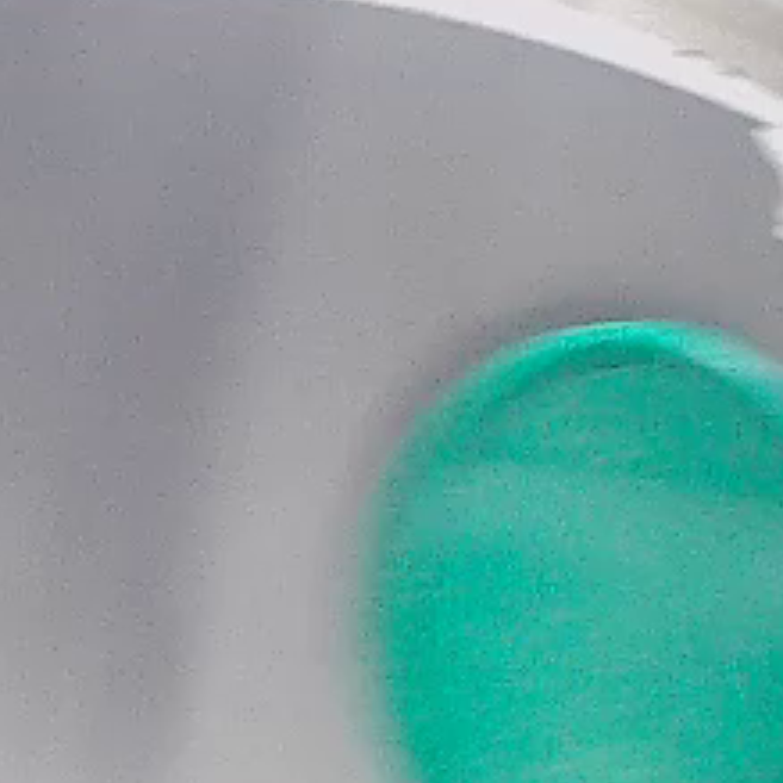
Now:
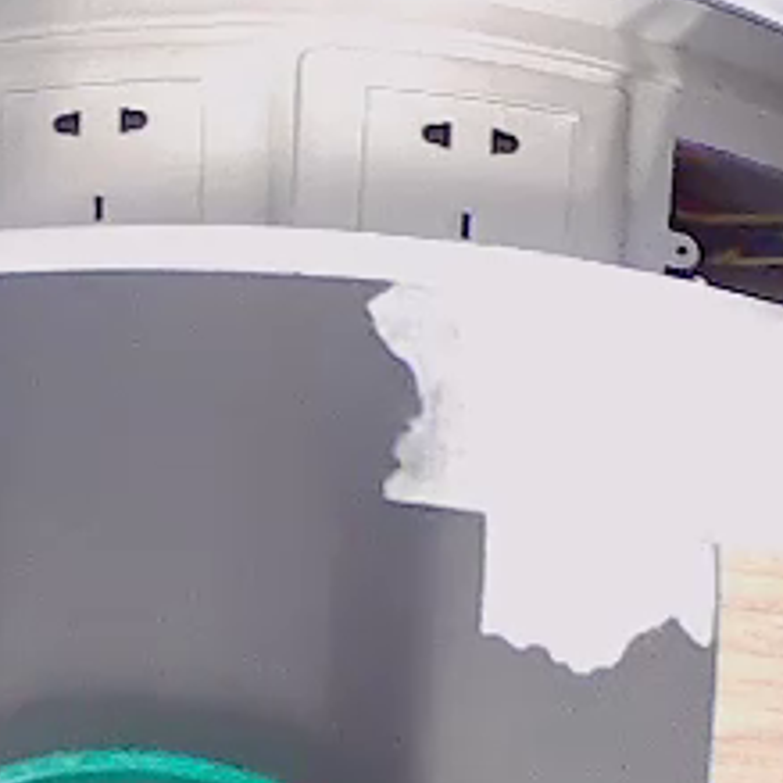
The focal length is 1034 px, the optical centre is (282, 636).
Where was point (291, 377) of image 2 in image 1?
[706, 159]
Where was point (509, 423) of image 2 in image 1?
out of view
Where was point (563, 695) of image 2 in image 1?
out of view
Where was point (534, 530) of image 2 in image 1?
out of view
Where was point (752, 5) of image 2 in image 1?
out of view
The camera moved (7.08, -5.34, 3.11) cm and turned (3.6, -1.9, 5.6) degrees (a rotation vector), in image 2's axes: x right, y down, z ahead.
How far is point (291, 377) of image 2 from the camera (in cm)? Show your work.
Match in image 1: (706, 159)
Lens distortion: too large to triangulate
Estimated depth ≈ 11.4 cm
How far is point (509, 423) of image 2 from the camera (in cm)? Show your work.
Match in image 1: out of view, so can't triangulate
Estimated depth ≈ 11.3 cm
